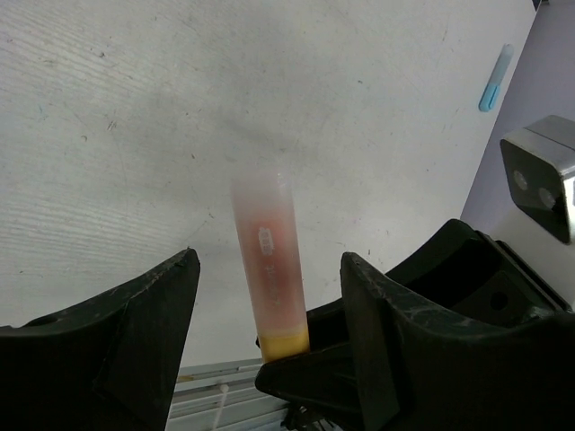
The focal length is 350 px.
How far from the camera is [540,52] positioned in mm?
681

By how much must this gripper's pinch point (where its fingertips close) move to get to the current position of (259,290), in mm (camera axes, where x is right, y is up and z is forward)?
(-4, -15, 8)

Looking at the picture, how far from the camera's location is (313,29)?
332mm

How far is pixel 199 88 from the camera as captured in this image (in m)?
0.278

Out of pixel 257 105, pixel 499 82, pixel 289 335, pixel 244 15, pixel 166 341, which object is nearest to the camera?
pixel 166 341

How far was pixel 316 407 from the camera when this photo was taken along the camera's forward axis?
16.6 cm

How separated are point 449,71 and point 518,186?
42.0 centimetres

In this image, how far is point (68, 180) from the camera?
0.238 m

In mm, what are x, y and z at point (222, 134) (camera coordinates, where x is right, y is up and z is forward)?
(-50, 73, 303)

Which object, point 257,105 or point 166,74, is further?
point 257,105

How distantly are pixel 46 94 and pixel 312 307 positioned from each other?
0.361 metres

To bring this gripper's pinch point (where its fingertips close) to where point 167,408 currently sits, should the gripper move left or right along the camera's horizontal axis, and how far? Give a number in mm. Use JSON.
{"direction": "left", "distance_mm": 32}

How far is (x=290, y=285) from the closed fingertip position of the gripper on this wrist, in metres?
0.018

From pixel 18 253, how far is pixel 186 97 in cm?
16.0

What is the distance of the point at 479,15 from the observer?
520 millimetres

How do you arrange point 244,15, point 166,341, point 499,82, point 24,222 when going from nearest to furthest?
1. point 166,341
2. point 24,222
3. point 244,15
4. point 499,82

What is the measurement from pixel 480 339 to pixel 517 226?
16.0 cm

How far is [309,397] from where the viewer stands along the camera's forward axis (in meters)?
0.164

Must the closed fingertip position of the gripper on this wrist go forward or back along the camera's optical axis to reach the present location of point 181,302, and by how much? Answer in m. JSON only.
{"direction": "back", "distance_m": 0.023}

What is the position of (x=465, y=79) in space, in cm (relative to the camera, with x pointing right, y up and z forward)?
(29.0, 21.9, 54.8)

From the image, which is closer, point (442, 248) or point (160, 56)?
point (442, 248)

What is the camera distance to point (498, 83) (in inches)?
23.61

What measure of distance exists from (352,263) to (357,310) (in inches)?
0.65

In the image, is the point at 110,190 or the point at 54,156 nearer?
the point at 54,156

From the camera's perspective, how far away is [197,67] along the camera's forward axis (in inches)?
10.70

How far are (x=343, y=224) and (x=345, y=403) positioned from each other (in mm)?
302

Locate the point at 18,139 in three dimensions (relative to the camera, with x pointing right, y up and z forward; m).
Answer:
(-0.161, 0.049, 0.213)
